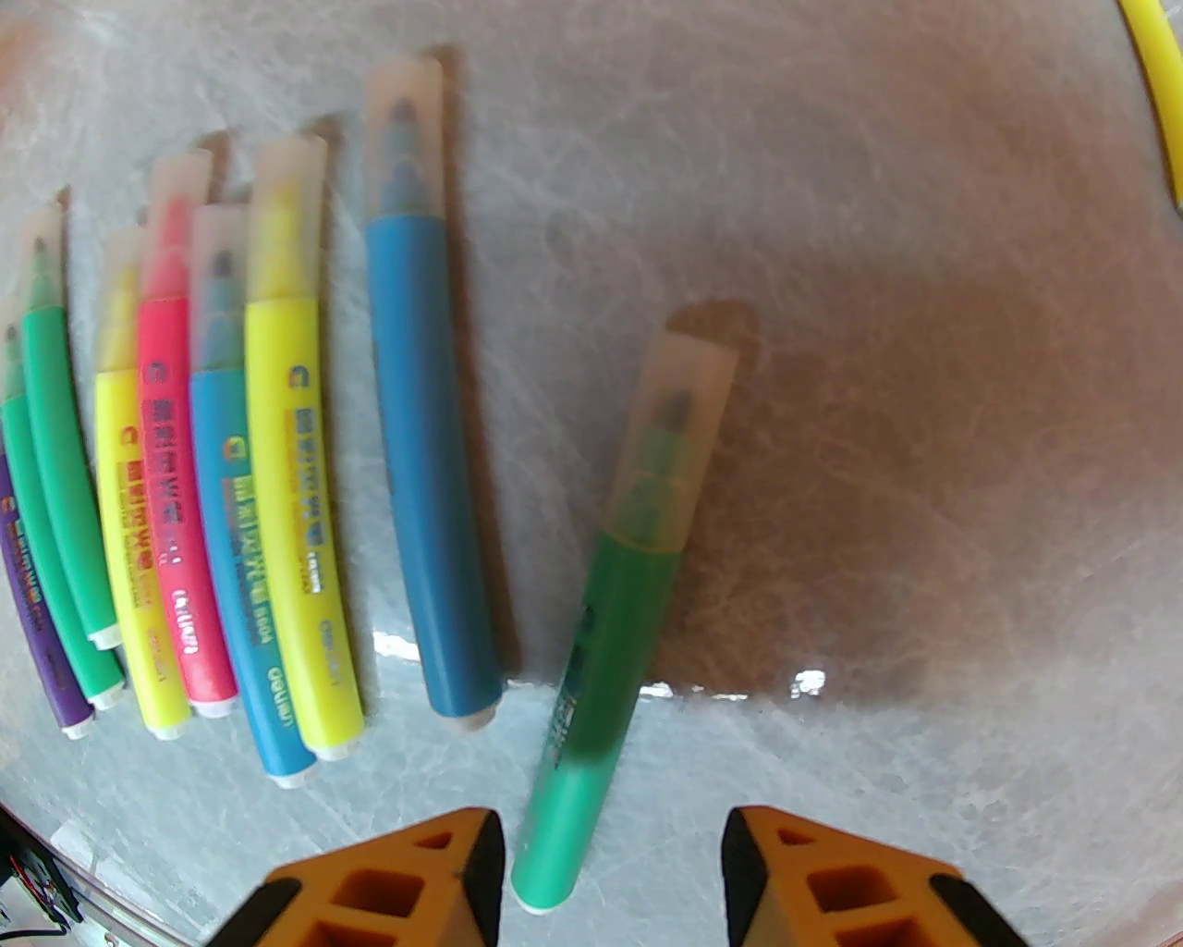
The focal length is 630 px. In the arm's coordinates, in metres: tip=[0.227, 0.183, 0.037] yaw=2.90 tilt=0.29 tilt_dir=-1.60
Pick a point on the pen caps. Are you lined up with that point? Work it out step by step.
Pen caps: pixel (406, 129)
Going straight down, the gripper lands at: (615, 739)
Offset right in the image ≈ -0.041 m
Offset up in the image ≈ 0.122 m
Image right, in the arm's axes = (cos(yaw), sin(yaw)) = (cos(2.90), sin(2.90)) = (-0.971, 0.239)
Image up, in the arm's axes = (-sin(yaw), cos(yaw)) = (-0.239, -0.971)
Move = offset right · image right + offset up · image up = -0.041 · (-0.971, 0.239) + 0.122 · (-0.239, -0.971) = (0.011, -0.128) m
Goal = tip + move = (0.227, 0.183) + (0.011, -0.128) = (0.238, 0.055) m
Length of the move = √(0.011² + (-0.128)²) = 0.128 m
Lined up (within 0.02 m)? 0.128 ≥ 0.02, so no
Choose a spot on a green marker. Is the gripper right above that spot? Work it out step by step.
Green marker: pixel (602, 646)
Going straight down, the gripper lands at: (615, 739)
Offset right in the image ≈ -0.002 m
Offset up in the image ≈ 0.020 m
Image right, in the arm's axes = (cos(yaw), sin(yaw)) = (cos(2.90), sin(2.90)) = (-0.971, 0.239)
Image up, in the arm's axes = (-sin(yaw), cos(yaw)) = (-0.239, -0.971)
Move = offset right · image right + offset up · image up = -0.002 · (-0.971, 0.239) + 0.020 · (-0.239, -0.971) = (-0.003, -0.020) m
Goal = tip + move = (0.227, 0.183) + (-0.003, -0.020) = (0.224, 0.163) m
Length of the move = √((-0.003)² + (-0.020)²) = 0.02022 m
Lined up (within 0.02 m)? 0.02022 ≥ 0.02, so no
